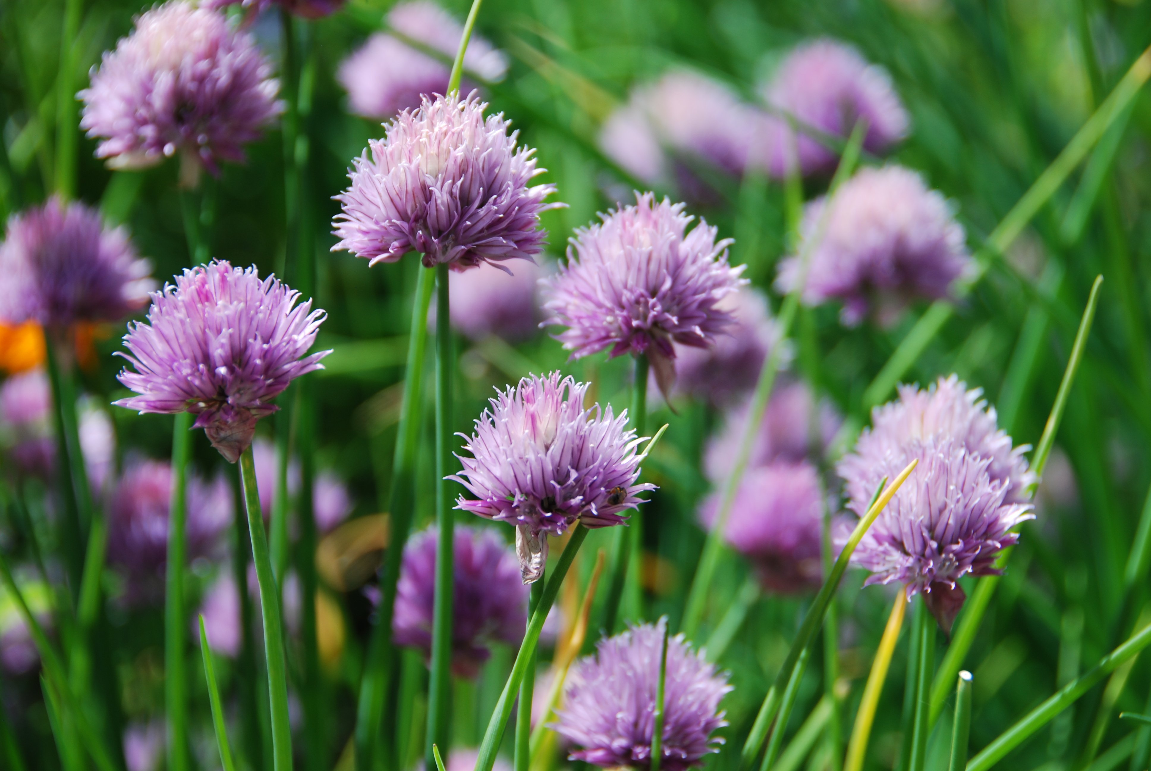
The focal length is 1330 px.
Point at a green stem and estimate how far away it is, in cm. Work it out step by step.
Location: (442, 529)
Endpoints: (428, 764), (446, 263)
Span in pixels = √((446 − 428)² + (764 − 263)²) = 501 px
Real span ≈ 8.2 cm
Depth = focal length × real span / span in pixels = 1330 × 8.2 / 501 = 21.8 cm
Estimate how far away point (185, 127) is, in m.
0.256
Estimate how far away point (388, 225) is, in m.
0.204
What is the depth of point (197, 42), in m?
0.253
